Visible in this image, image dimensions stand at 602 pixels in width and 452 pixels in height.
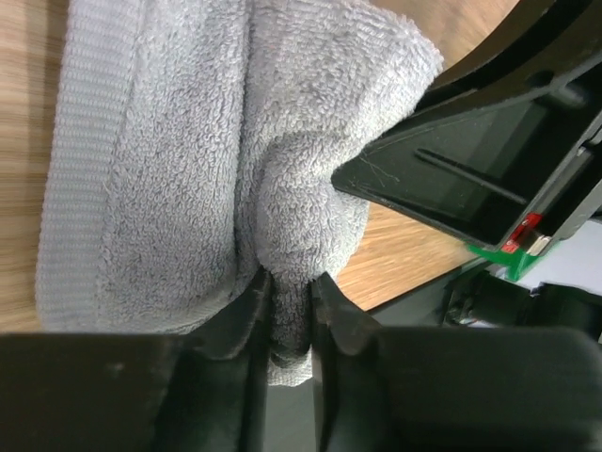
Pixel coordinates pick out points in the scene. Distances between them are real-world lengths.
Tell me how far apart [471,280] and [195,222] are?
40.9 centimetres

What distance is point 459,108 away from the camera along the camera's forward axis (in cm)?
13.0

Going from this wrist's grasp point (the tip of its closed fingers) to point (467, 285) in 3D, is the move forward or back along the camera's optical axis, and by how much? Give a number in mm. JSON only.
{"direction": "forward", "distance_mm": 294}

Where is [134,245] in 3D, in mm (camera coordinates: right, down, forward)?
(-54, 6, 119)

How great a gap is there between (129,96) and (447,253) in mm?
342

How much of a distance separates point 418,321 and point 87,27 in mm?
355

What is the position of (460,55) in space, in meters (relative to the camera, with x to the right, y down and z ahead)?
(0.110, -0.120, 0.253)

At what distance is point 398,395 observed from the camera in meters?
0.037

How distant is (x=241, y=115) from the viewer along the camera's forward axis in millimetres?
129

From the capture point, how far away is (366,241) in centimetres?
24.0

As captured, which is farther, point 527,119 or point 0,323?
point 527,119

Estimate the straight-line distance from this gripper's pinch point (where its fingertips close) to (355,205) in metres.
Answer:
0.039

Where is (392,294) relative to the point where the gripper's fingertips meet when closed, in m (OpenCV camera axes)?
(0.078, 0.036, 0.153)

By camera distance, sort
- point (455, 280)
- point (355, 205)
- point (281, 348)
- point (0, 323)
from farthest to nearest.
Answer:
point (455, 280)
point (355, 205)
point (281, 348)
point (0, 323)

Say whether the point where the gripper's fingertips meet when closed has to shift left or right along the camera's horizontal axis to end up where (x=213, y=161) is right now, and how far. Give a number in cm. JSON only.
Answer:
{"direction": "left", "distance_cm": 2.7}

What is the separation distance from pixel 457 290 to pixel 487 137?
0.324m

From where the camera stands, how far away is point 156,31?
10.3 cm

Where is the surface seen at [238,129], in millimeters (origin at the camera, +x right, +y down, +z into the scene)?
(-22, -35, 130)

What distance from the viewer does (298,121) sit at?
4.86 inches

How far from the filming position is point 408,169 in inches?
5.53

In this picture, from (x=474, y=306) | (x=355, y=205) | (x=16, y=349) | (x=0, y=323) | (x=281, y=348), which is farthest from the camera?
(x=474, y=306)

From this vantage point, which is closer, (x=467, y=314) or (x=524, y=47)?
(x=524, y=47)

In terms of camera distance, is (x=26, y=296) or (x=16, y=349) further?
(x=26, y=296)

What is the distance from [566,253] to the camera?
0.672 meters

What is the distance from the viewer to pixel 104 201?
108 mm

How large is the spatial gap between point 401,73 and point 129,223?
98 millimetres

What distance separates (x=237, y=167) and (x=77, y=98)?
5.4 centimetres
